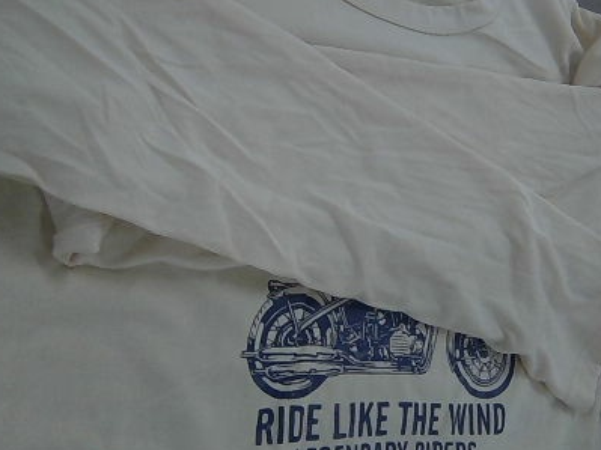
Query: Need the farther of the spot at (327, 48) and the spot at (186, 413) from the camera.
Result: The spot at (327, 48).
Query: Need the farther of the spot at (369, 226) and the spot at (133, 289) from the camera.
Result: The spot at (369, 226).
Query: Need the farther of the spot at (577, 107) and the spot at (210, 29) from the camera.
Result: The spot at (577, 107).
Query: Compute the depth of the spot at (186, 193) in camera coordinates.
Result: About 31.6 cm.
